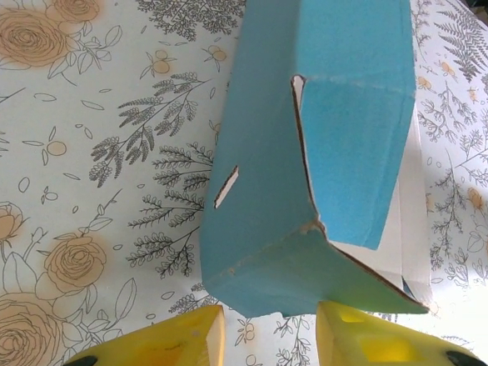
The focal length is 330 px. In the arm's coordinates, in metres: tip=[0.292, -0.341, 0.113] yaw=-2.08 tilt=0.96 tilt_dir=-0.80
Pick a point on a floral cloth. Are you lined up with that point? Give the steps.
Floral cloth: at (97, 167)
Going straight down, the gripper lands at: (205, 336)
Error right in the image ≈ -0.069 m
Error up in the image ≈ 0.089 m
Image right, in the arm's axes = (cos(yaw), sin(yaw)) = (cos(-2.08), sin(-2.08)) = (-0.487, -0.873)
Image up, in the arm's axes = (-sin(yaw), cos(yaw)) = (0.873, -0.487)
Move = error right × image right + error up × image up = -0.069 × (-0.487, -0.873) + 0.089 × (0.873, -0.487) = (0.111, 0.017) m
Target = tip + move = (0.292, -0.341) + (0.111, 0.017) = (0.403, -0.324) m
Distance to move = √(0.111² + 0.017²) = 0.112 m
Lined up (within 0.02 m)? 0.112 ≥ 0.02, so no
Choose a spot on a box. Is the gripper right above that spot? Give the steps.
Box: at (329, 125)
Going straight down, the gripper lands at: (205, 336)
Error right in the image ≈ 0.000 m
Error up in the image ≈ 0.040 m
Image right, in the arm's axes = (cos(yaw), sin(yaw)) = (cos(-2.08), sin(-2.08)) = (-0.487, -0.873)
Image up, in the arm's axes = (-sin(yaw), cos(yaw)) = (0.873, -0.487)
Move = error right × image right + error up × image up = 0.000 × (-0.487, -0.873) + 0.040 × (0.873, -0.487) = (0.035, -0.019) m
Target = tip + move = (0.292, -0.341) + (0.035, -0.019) = (0.327, -0.360) m
Distance to move = √(0.035² + (-0.019)²) = 0.040 m
Lined up (within 0.02 m)? 0.040 ≥ 0.02, so no
